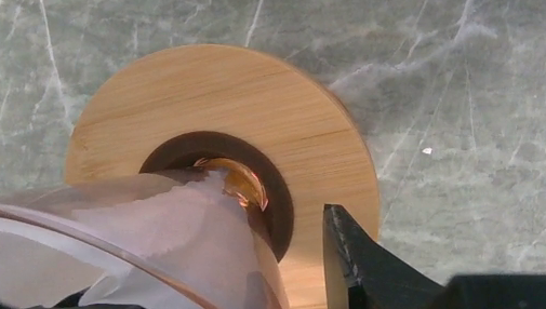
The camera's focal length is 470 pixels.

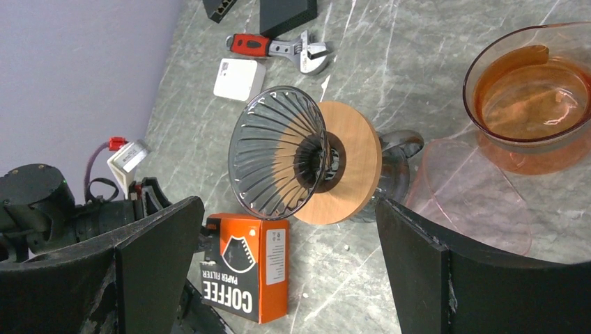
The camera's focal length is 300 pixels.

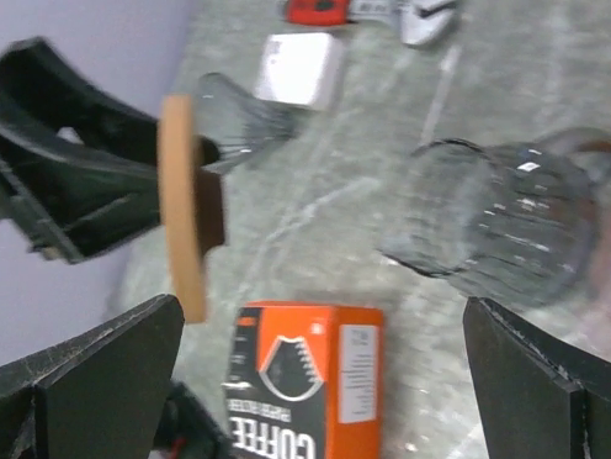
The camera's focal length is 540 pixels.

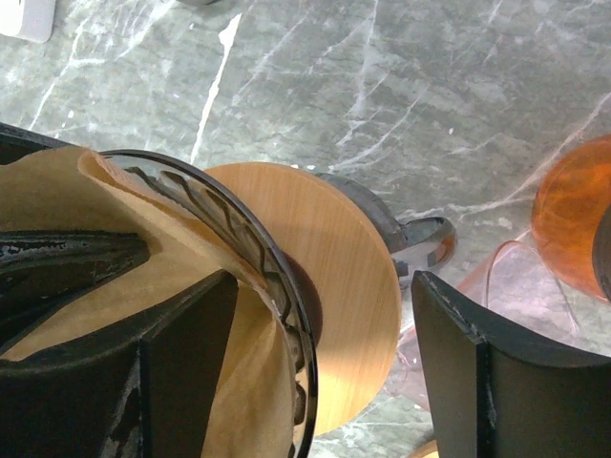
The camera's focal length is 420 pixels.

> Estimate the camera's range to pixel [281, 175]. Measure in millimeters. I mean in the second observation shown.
About 294 millimeters.
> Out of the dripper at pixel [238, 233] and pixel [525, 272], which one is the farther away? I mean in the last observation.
That's pixel [525, 272].
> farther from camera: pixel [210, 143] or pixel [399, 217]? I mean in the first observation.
I think pixel [399, 217].
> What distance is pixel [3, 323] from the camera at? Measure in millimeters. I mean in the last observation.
Approximately 120 millimeters.
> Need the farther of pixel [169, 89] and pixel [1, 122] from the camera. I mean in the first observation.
I'd go with pixel [1, 122].
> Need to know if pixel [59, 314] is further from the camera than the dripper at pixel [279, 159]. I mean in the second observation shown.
nope
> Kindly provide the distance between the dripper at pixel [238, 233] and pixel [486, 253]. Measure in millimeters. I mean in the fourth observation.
Around 184 millimeters.
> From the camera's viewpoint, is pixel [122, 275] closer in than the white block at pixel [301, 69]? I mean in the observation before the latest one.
nope
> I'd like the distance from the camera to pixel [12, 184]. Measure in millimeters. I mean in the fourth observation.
110 millimeters or so.
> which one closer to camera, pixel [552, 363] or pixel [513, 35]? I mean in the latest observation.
Pixel [552, 363] is closer.
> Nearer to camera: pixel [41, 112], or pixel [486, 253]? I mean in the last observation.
Pixel [486, 253], it seems.
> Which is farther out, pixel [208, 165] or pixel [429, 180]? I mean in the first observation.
That's pixel [429, 180].
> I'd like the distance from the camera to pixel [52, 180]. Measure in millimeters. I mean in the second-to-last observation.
Looks like 284 millimeters.
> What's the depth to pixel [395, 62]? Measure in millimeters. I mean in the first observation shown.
About 280 millimeters.
